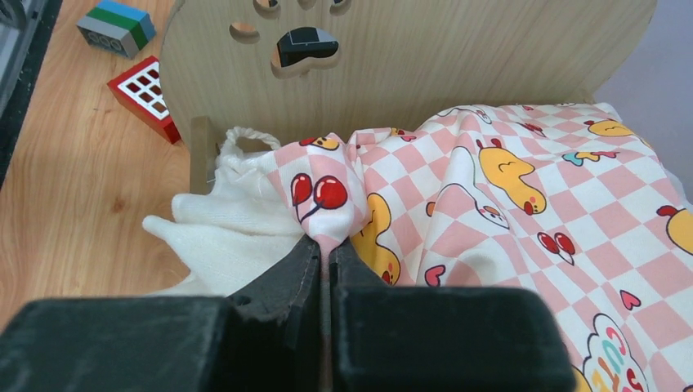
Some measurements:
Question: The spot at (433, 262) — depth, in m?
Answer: 0.148

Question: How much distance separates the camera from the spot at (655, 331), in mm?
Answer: 163

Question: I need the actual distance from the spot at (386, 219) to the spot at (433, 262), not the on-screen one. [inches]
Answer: 1.1

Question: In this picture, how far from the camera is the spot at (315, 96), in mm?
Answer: 278

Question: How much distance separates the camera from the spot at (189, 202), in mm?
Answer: 173

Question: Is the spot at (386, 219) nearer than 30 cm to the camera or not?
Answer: Yep.

